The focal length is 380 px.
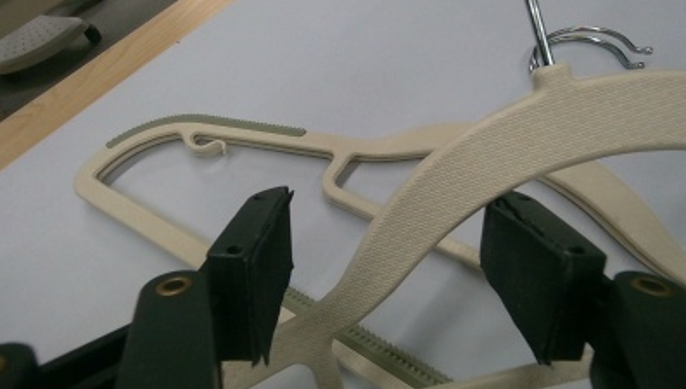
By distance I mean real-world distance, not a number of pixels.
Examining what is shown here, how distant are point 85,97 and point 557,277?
0.353 m

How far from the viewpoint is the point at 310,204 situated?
0.183 metres

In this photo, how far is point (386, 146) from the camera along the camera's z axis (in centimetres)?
18.7

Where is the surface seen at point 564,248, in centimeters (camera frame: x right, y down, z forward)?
(4.2, 1.0, 6.9)

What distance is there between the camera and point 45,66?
146.9 cm

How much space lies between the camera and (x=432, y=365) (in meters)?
0.136

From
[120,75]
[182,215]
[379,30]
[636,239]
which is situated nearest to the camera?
[636,239]

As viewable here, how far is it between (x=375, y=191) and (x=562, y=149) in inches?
4.71

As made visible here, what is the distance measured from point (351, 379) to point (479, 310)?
5.5 cm

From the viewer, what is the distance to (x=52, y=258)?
0.650 ft

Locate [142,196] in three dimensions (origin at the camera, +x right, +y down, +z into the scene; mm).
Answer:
(-111, 1, 208)

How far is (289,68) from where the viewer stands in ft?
0.786

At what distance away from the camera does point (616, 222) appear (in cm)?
14.4

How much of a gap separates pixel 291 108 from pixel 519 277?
169 millimetres

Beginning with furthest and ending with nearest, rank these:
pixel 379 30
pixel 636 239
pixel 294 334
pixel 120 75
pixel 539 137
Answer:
pixel 120 75 > pixel 379 30 > pixel 636 239 > pixel 294 334 > pixel 539 137

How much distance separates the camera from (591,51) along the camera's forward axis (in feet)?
0.653

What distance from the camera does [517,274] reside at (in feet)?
0.276

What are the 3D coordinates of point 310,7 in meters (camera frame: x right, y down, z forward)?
(-0.024, -0.135, 0.271)

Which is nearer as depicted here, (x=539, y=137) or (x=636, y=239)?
(x=539, y=137)

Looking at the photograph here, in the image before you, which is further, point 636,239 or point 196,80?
point 196,80

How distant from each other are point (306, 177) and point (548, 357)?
0.455ft

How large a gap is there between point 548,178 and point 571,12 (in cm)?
12.4

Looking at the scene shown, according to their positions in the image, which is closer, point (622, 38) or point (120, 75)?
point (622, 38)
